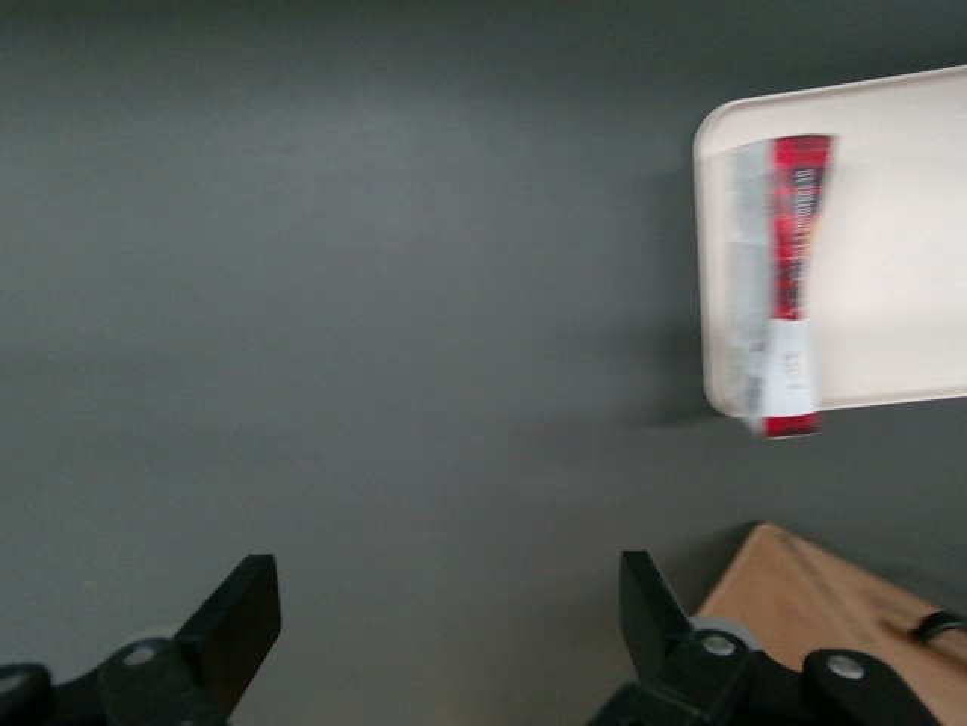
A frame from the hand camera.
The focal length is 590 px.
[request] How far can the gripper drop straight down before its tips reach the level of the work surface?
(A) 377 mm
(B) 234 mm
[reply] A
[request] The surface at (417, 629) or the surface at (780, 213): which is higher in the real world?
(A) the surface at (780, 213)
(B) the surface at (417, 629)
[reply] A
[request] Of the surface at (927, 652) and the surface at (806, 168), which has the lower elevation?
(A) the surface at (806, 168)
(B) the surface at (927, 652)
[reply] A
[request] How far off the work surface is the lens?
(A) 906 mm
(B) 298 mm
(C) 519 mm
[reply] C
